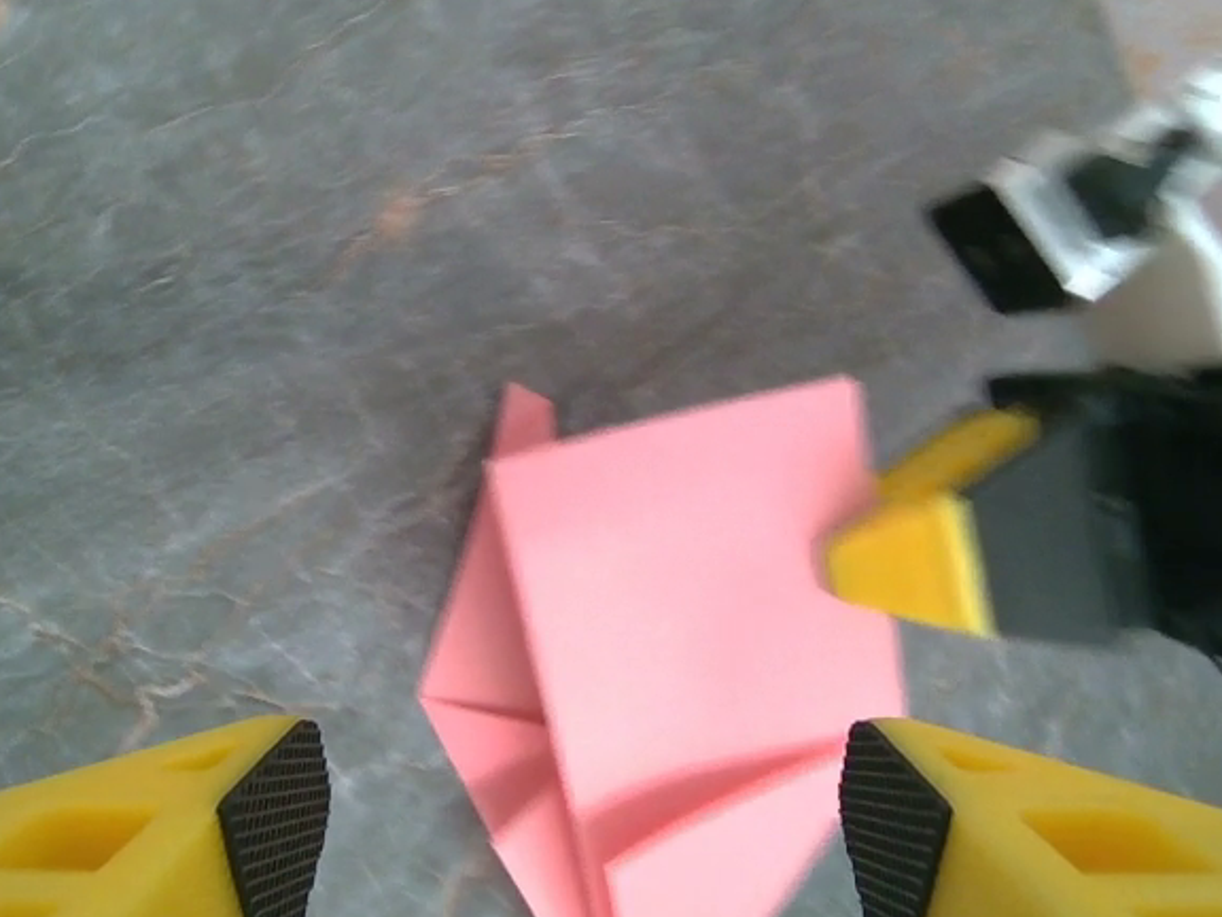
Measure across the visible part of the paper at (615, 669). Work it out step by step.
Physical span ≈ 13.0 cm
Edges: (427, 673), (897, 664)
Span in the image = √((897 − 427)² + (673 − 664)²) = 470 px
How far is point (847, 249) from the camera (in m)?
0.370
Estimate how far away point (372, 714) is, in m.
0.224
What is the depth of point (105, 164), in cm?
21.8
